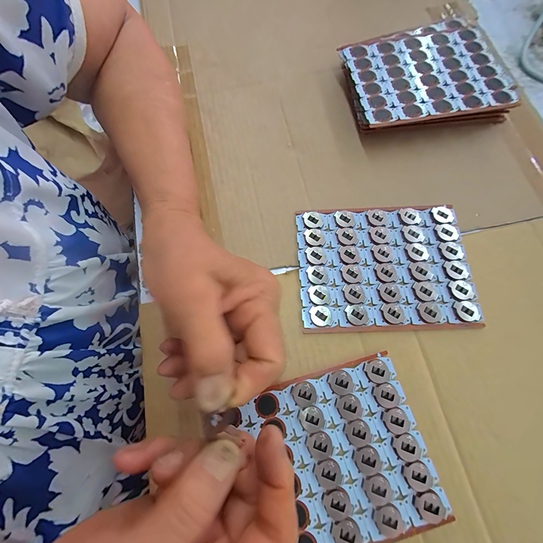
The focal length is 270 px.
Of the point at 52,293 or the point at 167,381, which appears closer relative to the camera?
the point at 52,293

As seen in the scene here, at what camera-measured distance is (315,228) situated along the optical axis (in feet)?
0.826

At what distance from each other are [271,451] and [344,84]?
0.364 metres

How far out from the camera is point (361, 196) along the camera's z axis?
0.266 meters

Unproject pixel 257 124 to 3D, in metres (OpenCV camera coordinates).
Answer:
(-0.015, -0.161, 0.295)

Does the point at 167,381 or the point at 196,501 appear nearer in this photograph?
the point at 196,501

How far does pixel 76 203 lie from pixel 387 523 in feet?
1.094

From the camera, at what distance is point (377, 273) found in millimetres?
238

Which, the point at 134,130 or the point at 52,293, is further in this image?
the point at 134,130

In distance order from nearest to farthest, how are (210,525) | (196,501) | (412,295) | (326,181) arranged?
(196,501) < (210,525) < (412,295) < (326,181)

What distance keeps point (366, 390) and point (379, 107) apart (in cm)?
26.5

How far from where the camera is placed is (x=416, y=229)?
9.88 inches

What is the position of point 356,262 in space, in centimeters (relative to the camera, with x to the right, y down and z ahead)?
(7.6, -0.8, 24.0)

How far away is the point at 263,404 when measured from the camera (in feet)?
0.684

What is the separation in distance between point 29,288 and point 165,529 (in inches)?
6.40

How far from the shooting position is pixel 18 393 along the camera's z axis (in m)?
0.165

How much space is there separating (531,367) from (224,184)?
315 mm

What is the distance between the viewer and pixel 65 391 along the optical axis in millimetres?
189

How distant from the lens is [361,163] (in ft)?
0.907

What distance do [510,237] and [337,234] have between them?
0.544 ft

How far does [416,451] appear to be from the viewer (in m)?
0.195

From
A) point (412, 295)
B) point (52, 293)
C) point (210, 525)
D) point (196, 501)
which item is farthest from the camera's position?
point (412, 295)

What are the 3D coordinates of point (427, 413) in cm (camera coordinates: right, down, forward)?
(12.1, 11.0, 20.8)
